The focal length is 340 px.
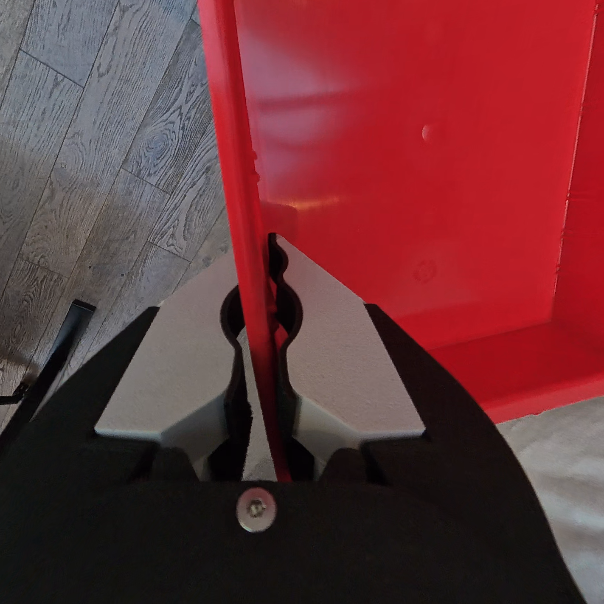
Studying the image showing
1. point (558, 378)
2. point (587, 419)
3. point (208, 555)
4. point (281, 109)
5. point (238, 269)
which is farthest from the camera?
point (587, 419)

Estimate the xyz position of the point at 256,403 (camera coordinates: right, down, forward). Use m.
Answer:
(-0.153, 0.308, 1.097)

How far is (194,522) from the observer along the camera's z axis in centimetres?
5.1

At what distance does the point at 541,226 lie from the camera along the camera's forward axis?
21.5 centimetres

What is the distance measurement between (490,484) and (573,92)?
217mm

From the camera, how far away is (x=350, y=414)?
0.07 metres

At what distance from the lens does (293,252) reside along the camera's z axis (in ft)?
0.39

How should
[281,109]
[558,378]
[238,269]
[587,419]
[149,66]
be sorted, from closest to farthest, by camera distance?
[238,269] → [281,109] → [558,378] → [587,419] → [149,66]

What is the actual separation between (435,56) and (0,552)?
8.55 inches

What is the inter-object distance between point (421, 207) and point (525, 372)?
0.11 meters

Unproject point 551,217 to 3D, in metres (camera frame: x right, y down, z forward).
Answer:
(0.144, -0.052, 0.213)

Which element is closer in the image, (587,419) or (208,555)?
(208,555)

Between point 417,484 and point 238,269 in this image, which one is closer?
point 417,484

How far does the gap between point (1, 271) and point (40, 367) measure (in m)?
0.42

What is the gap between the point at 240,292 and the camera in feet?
0.30

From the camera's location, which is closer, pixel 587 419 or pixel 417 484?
pixel 417 484

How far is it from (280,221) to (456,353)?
139 mm

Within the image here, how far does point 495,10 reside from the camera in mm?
159

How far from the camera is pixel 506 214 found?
20.5cm

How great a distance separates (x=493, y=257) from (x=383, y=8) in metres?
0.14

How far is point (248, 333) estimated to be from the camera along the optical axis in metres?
0.10

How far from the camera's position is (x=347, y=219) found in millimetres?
179

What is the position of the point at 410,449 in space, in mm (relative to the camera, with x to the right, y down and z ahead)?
(19, 26, 67)
